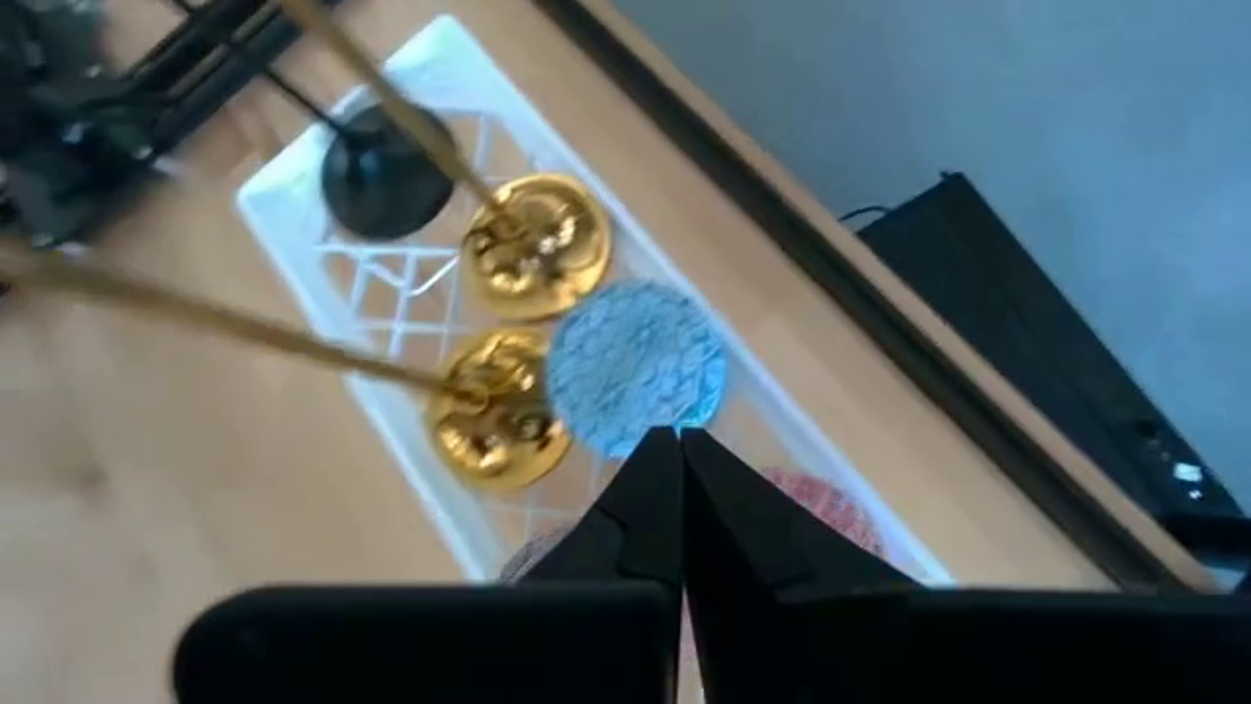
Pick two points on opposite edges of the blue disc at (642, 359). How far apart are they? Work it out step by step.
Actual size ≈ 5.9 cm
Endpoints: (552, 398), (712, 331)
Size in pixels = √((712 − 552)² + (398 − 331)²) = 173 px
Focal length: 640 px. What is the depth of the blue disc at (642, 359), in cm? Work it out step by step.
Distance = focal length × actual size / size in pixels = 640 × 5.9 / 173 = 21.8 cm
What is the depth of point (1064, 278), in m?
1.132
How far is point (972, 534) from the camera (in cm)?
34.9
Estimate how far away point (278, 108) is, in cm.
51.9
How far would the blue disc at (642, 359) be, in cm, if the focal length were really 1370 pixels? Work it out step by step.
Distance = focal length × actual size / size in pixels = 1370 × 5.9 / 173 = 46.7 cm
